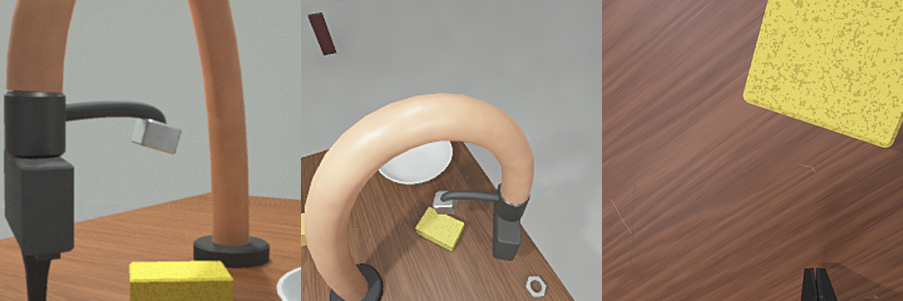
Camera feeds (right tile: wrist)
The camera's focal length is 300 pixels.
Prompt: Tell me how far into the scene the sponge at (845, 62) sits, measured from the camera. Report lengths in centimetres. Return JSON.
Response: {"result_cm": 9.4}

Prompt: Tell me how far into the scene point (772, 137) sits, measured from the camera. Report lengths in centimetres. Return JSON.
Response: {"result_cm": 14.1}

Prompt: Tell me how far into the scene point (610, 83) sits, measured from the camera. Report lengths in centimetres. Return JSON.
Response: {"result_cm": 15.1}

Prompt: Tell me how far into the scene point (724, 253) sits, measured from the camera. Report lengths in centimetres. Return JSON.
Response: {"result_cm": 16.5}

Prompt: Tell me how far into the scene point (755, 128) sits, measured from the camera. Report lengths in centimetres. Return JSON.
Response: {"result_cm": 14.2}

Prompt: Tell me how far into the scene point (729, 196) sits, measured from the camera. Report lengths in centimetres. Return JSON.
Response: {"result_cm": 15.5}

